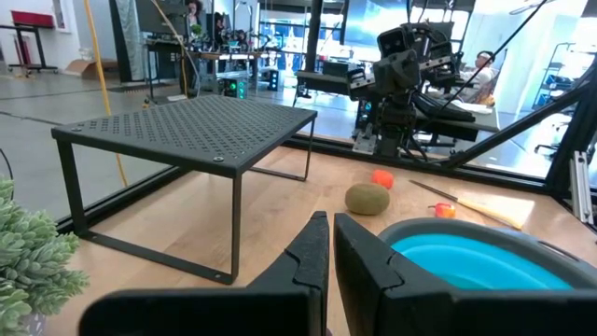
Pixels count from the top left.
Q: What is the depth value of the green bushy plant located at (38, 284) (centimetres)?
A: 19.1 cm.
Q: Which direction along the image's vertical axis must the gripper shift to point at the green bushy plant located at (38, 284)?
A: Down.
Q: Lateral shift needed to align the end effector with the green bushy plant located at (38, 284) (centimetres)?
A: 17.8 cm to the left.
